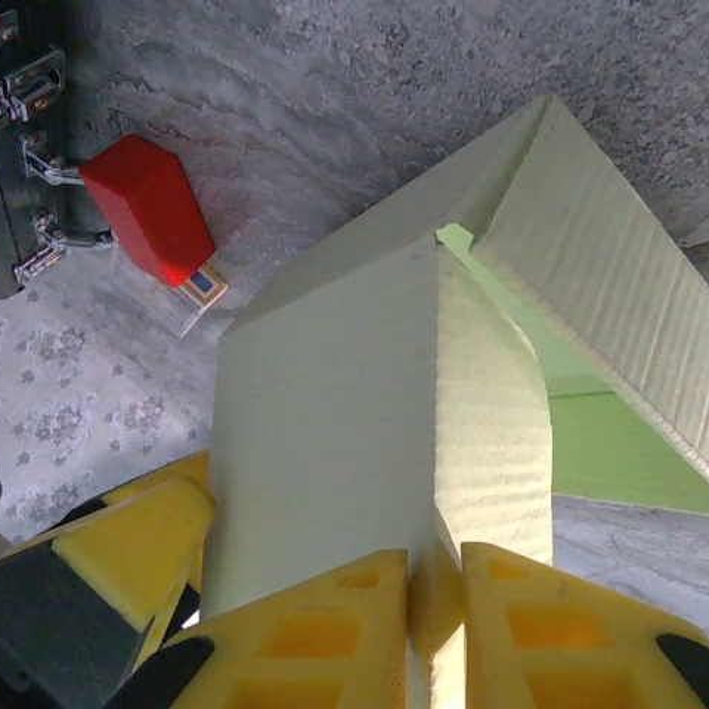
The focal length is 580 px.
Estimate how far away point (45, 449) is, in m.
0.62
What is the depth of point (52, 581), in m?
0.15
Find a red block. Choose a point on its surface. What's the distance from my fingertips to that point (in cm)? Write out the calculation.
Where the fingertips would meet: pixel (435, 573), depth ≈ 9.3 cm
Red block: pixel (136, 180), depth ≈ 23.4 cm
Forward = object depth - fingertip depth = 23.4 - 9.3 = 14.1 cm
Right of the fingertips ≈ -12.0 cm
Down from the fingertips ≈ -10.7 cm
Distance = √(forward² + right² + down²) = √(14.1² + (-12.0)² + (-10.7)²) = 21.4 cm
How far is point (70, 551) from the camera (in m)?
0.15
